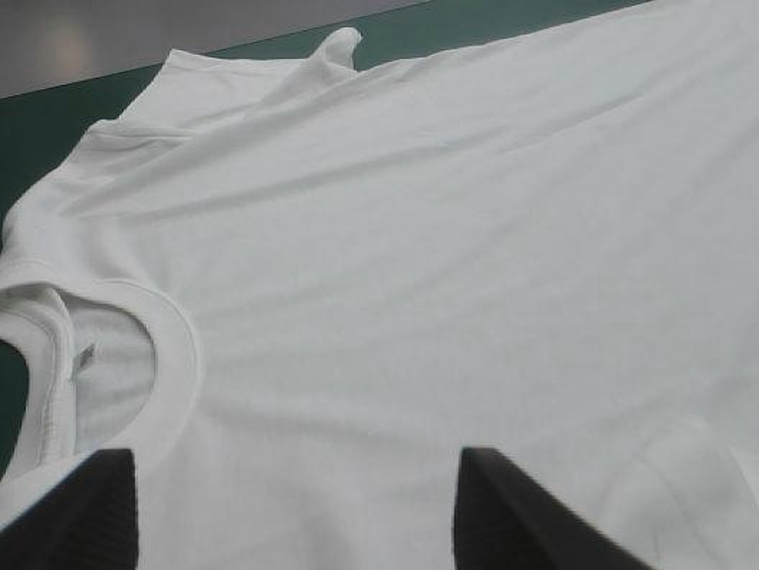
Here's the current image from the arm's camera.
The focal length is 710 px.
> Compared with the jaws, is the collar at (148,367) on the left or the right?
Should be left.
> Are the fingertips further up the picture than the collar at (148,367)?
No.
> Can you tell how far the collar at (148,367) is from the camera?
Looks like 33.9 cm.
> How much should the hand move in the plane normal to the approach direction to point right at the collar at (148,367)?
It's 6.9 cm to the left and 7.4 cm down.
